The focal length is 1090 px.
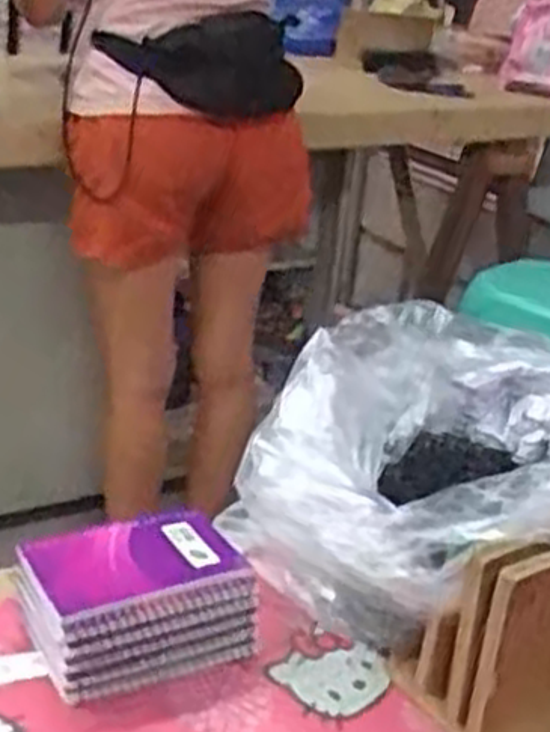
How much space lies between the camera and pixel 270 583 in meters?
0.771

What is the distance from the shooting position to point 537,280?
181.6 centimetres

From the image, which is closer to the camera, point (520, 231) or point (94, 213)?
point (94, 213)

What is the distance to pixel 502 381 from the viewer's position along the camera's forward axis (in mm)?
808

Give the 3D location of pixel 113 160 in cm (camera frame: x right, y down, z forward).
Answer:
(-22.2, -28.3, 147.6)

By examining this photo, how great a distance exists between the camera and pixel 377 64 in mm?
2137

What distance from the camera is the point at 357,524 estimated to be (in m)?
0.666

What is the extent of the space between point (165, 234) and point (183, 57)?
24.6cm

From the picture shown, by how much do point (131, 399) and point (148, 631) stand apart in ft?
3.513

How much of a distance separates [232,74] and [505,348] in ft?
2.793

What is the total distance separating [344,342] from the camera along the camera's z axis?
0.828 meters

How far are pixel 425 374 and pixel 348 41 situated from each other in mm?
1502

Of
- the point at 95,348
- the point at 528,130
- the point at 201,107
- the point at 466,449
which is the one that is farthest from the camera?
the point at 528,130

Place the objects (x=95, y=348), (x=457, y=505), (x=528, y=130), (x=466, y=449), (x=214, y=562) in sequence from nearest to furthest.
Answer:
(x=457, y=505), (x=214, y=562), (x=466, y=449), (x=95, y=348), (x=528, y=130)

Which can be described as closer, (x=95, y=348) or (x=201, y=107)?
(x=201, y=107)

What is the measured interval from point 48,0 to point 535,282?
0.891 m

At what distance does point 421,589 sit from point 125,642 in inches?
7.10

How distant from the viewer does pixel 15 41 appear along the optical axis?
2018mm

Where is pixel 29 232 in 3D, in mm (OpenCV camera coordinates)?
(-400, -217, 1740)

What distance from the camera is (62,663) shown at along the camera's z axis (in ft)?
2.098

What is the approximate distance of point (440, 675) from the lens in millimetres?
674

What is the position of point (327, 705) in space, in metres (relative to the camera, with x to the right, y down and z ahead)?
(0.032, 0.208, 0.674)

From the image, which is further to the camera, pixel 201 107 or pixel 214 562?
pixel 201 107
